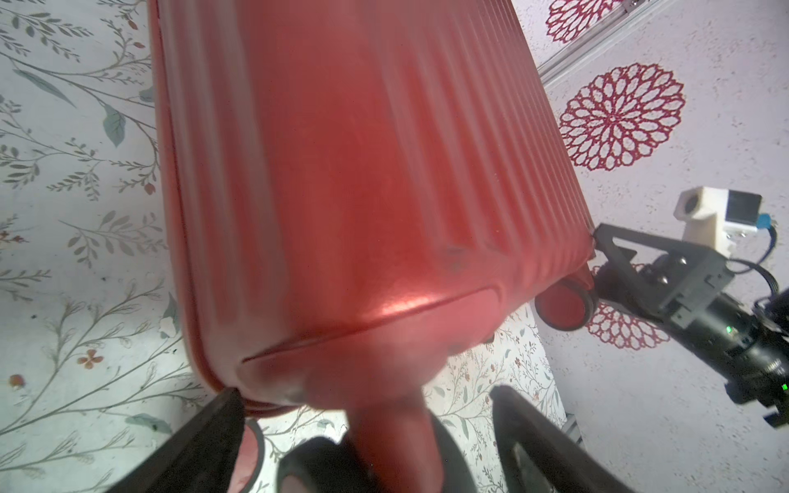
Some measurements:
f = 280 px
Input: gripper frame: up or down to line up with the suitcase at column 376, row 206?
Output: It's up.
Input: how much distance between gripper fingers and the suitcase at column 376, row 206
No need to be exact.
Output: It measures 0.06 metres.
